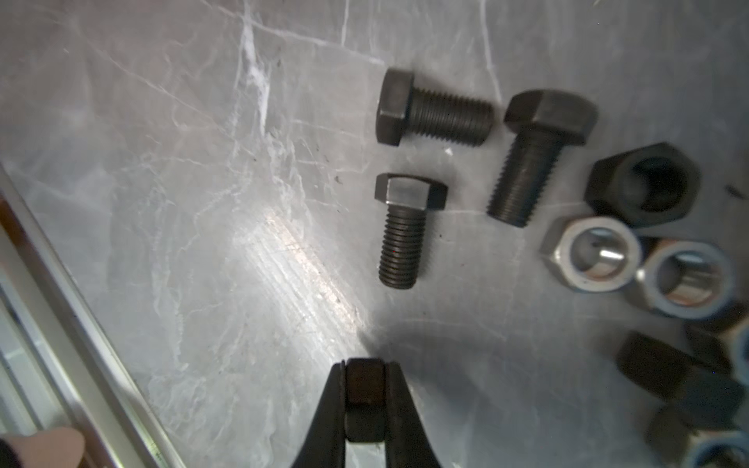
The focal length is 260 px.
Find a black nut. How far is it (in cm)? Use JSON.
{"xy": [643, 184], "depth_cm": 9.3}
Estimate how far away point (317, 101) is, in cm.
12.0
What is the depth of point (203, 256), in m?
0.136
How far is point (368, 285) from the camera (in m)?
0.117
